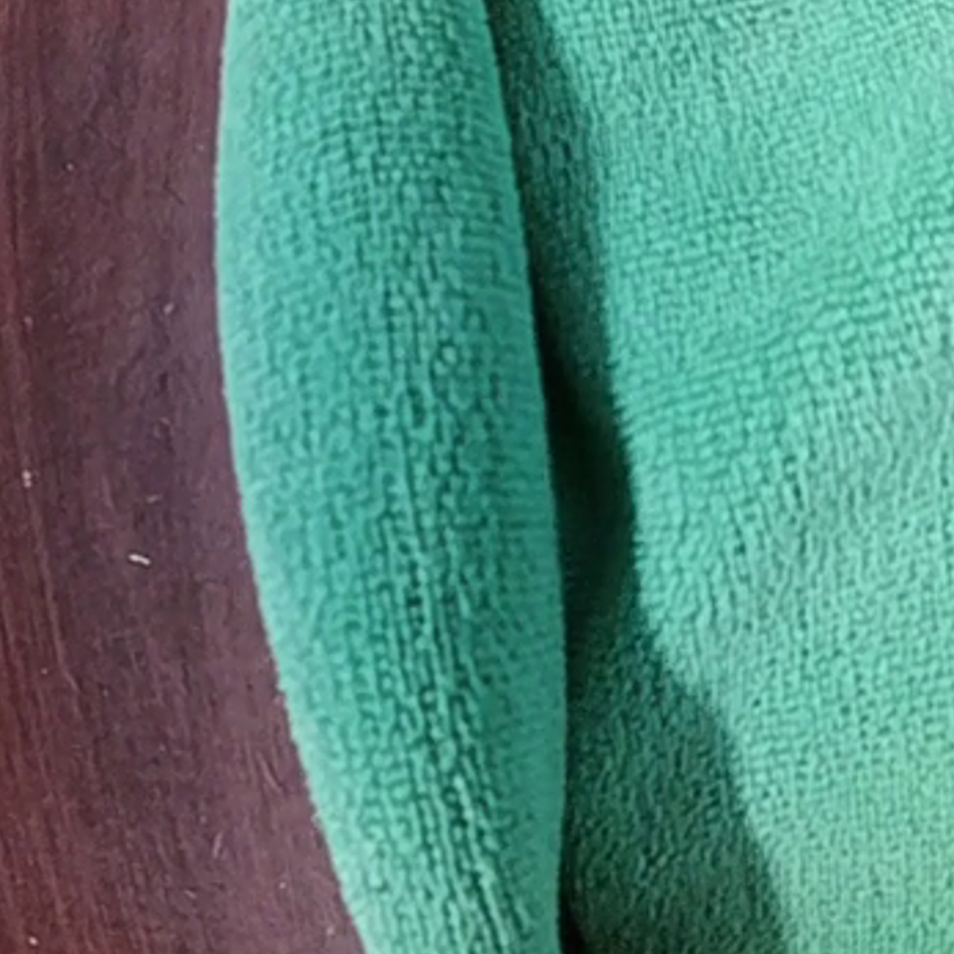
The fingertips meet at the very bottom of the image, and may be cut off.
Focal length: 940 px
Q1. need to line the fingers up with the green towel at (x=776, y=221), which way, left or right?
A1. right

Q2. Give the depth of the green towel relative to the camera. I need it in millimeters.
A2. 75 millimetres

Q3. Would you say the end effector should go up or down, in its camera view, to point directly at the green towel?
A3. up

